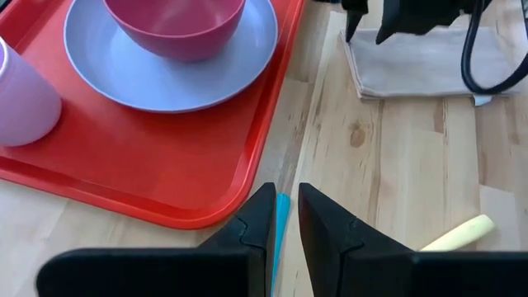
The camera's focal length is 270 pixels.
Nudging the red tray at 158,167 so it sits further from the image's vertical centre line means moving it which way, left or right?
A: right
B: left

B

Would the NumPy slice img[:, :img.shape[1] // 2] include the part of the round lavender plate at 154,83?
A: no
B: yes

B

